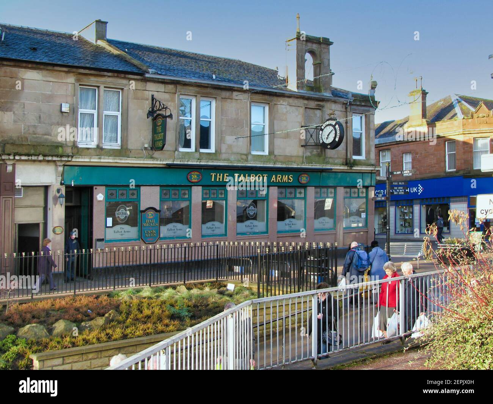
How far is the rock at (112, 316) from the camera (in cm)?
1010.2
